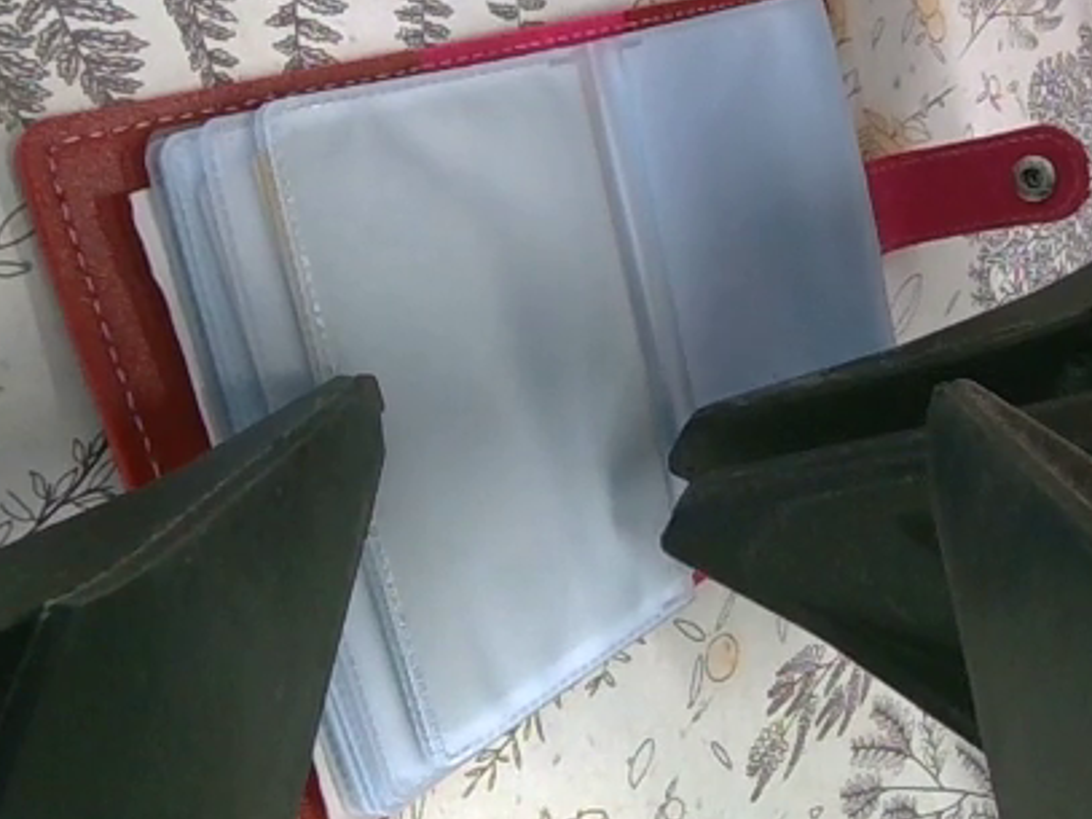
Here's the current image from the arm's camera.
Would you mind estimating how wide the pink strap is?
about 0.018 m
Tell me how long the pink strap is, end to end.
about 0.043 m
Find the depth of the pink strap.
about 0.228 m
